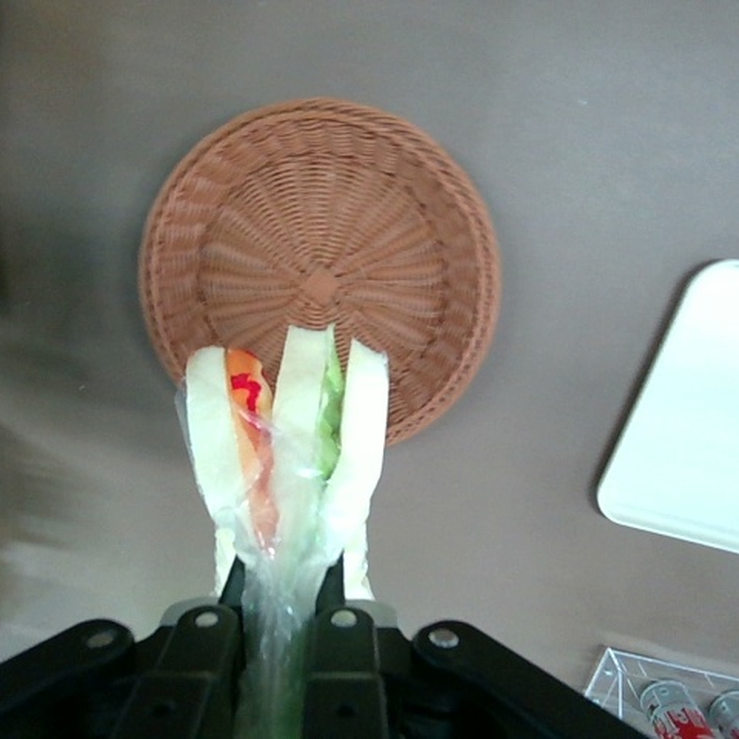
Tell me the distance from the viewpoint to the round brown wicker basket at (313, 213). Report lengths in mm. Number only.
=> 508
